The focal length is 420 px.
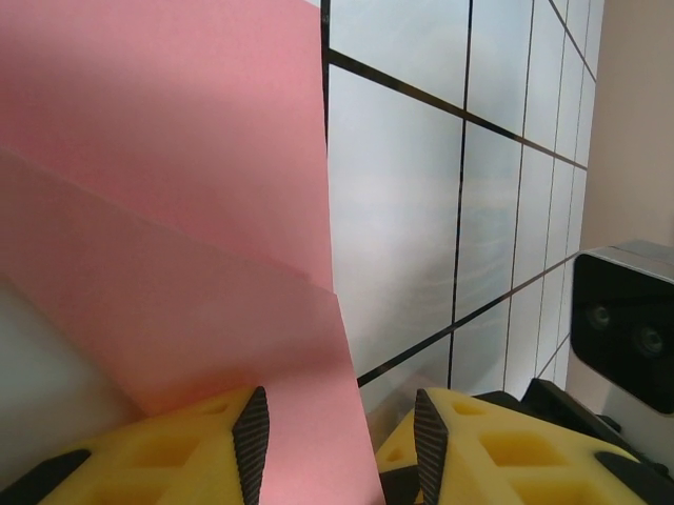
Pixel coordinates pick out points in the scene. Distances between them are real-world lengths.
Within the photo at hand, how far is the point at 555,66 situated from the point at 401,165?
0.831 ft

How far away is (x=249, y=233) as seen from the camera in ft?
0.315

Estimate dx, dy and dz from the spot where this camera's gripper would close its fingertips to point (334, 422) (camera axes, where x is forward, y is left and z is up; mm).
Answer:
(33, 2, -17)

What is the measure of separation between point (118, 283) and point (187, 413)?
27mm

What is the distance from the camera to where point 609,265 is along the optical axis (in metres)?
0.133

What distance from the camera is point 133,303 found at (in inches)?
2.99

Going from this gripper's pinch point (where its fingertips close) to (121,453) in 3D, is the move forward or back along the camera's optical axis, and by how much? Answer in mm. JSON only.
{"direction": "back", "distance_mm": 29}

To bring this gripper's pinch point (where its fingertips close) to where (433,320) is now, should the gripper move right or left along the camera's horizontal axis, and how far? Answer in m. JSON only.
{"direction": "right", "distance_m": 0.042}

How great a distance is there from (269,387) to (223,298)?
28 millimetres

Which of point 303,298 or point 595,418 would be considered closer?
point 303,298

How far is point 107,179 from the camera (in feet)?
0.231

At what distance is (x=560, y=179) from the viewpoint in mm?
377

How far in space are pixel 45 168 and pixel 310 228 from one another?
0.204ft

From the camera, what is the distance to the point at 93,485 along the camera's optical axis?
2.26 inches

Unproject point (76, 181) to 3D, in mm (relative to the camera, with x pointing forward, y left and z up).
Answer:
(67, 42, 12)

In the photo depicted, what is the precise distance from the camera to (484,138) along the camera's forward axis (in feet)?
0.694

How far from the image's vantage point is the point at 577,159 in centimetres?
43.8

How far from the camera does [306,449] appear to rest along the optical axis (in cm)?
11.8

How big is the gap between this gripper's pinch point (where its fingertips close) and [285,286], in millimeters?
32

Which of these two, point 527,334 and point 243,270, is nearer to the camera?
point 243,270

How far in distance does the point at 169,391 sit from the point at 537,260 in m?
0.317

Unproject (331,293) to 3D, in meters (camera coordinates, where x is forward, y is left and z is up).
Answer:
(0.120, 0.001, -0.011)

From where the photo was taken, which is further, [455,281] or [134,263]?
[455,281]

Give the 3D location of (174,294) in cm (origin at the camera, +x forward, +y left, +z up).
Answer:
(8.2, 3.2, -0.8)

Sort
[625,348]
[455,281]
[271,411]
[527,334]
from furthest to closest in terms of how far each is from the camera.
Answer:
1. [527,334]
2. [455,281]
3. [625,348]
4. [271,411]

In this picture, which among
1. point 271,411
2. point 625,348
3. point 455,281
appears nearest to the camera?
point 271,411

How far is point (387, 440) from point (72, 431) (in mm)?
108
